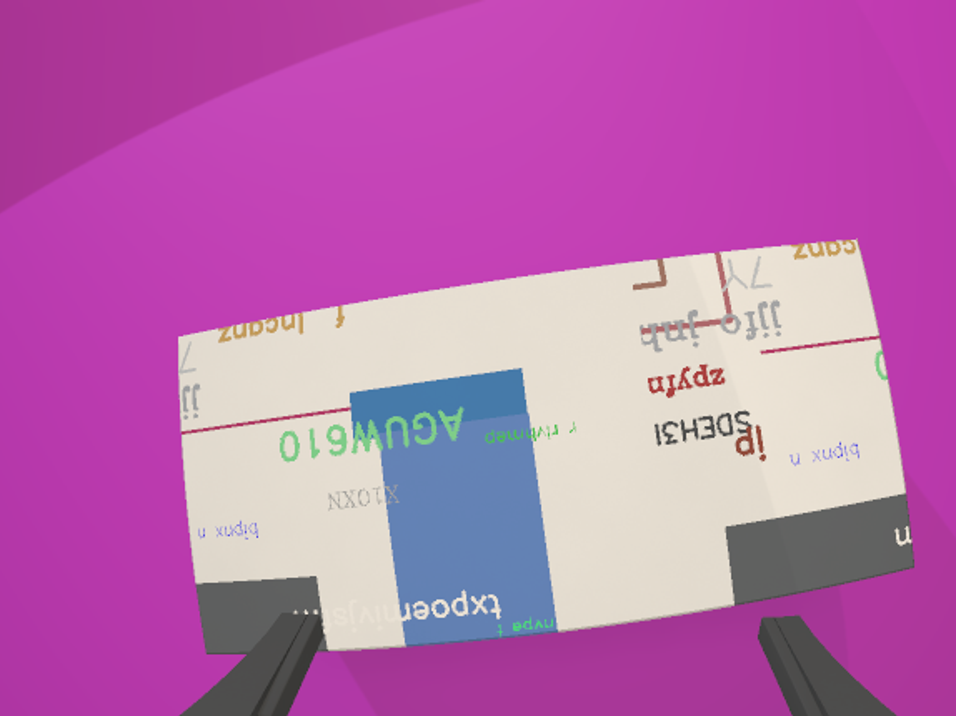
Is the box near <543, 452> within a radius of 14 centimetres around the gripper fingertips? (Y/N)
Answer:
Y.
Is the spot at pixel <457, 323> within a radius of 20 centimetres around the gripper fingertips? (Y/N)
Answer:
Y.
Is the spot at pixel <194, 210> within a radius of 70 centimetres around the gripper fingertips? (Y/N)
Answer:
Y.
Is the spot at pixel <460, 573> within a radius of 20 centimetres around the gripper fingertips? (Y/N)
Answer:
Y.
